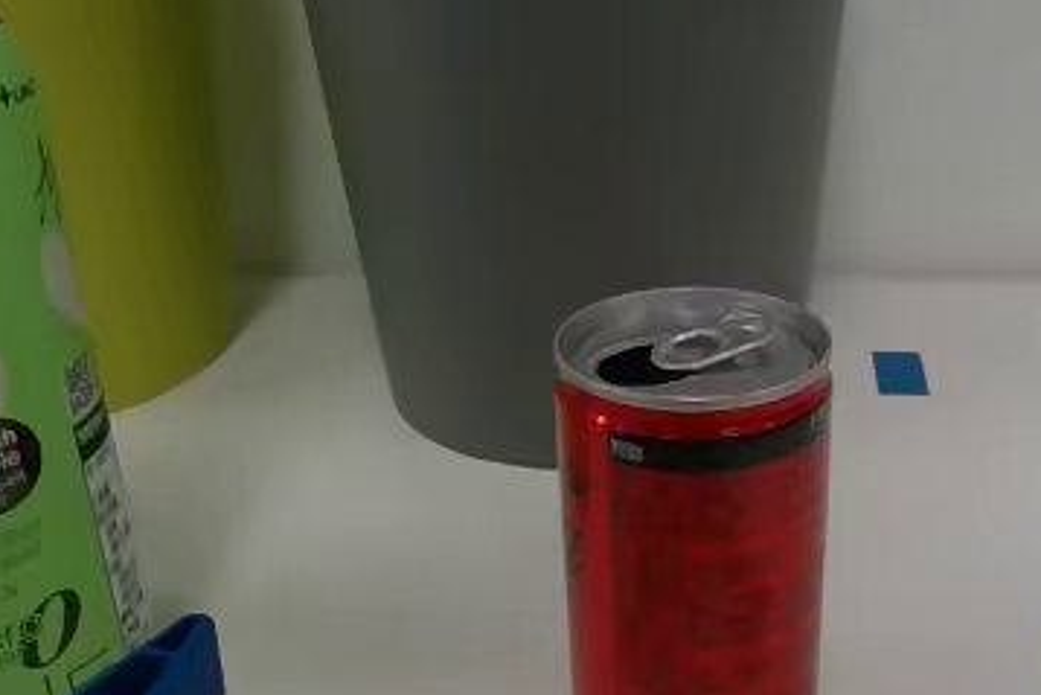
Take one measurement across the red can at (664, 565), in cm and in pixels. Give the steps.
True span ~ 4.8 cm
Endpoints: (569, 569), (822, 561)
Span in pixels = sqrt((822 - 569)**2 + (569 - 561)**2) = 253 px
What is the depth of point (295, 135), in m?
0.53
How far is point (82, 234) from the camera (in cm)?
39.4
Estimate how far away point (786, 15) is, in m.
0.34
